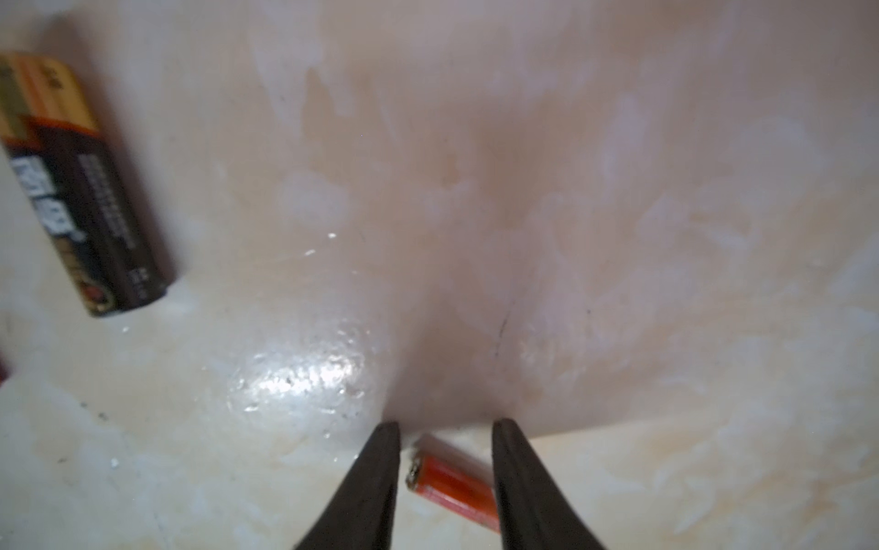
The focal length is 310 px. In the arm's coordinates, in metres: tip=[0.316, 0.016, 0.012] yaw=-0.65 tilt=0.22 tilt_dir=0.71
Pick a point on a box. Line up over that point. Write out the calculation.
Box: at (80, 190)
Spot straight below the gripper: (443, 438)
Gap right in the image ≈ -0.077 m
Gap up in the image ≈ 0.072 m
Image right, in the arm's axes = (cos(yaw), sin(yaw)) = (cos(-0.65), sin(-0.65)) = (0.796, -0.605)
Image up, in the arm's axes = (-sin(yaw), cos(yaw)) = (0.605, 0.796)
Move = gap right × image right + gap up × image up = -0.077 × (0.796, -0.605) + 0.072 × (0.605, 0.796) = (-0.018, 0.104) m
Target = tip + move = (0.316, 0.016) + (-0.018, 0.104) = (0.298, 0.120) m
Length of the move = √((-0.018)² + 0.104²) = 0.106 m
Lined up to begin with (within 0.02 m)? 0.106 ≥ 0.02, so no
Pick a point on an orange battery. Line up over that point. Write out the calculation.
Orange battery: at (452, 486)
Spot straight below the gripper: (443, 438)
Gap right in the image ≈ 0.003 m
Gap up in the image ≈ -0.013 m
Image right, in the arm's axes = (cos(yaw), sin(yaw)) = (cos(-0.65), sin(-0.65)) = (0.796, -0.605)
Image up, in the arm's axes = (-sin(yaw), cos(yaw)) = (0.605, 0.796)
Move = gap right × image right + gap up × image up = 0.003 × (0.796, -0.605) + (-0.013) × (0.605, 0.796) = (-0.005, -0.012) m
Target = tip + move = (0.316, 0.016) + (-0.005, -0.012) = (0.311, 0.004) m
Length of the move = √((-0.005)² + (-0.012)²) = 0.013 m
Lined up to begin with (within 0.02 m)? 0.013 < 0.02, so yes
